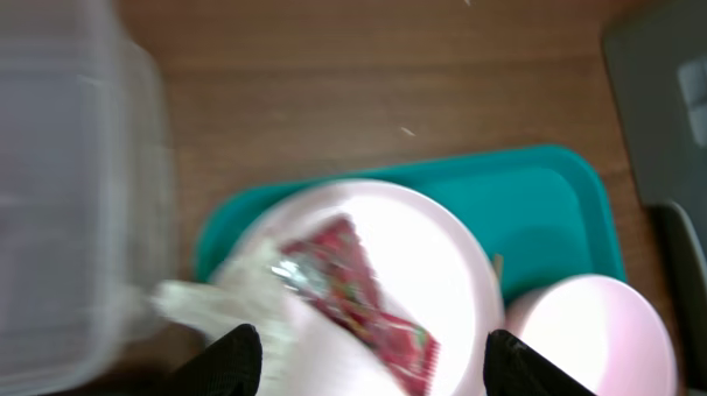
Query: How big is the sideways gap from the hand to the teal tray at (525, 196), and which way?
Result: Right: 12.0 cm
Query: If we only count the gripper's forward direction, how far is the plate at (428, 262) from the fingertips?
Result: 15.8 cm
Query: Tell me how much farther the gripper must advance to line up with the teal tray at (525, 196).
Result: 20.4 cm
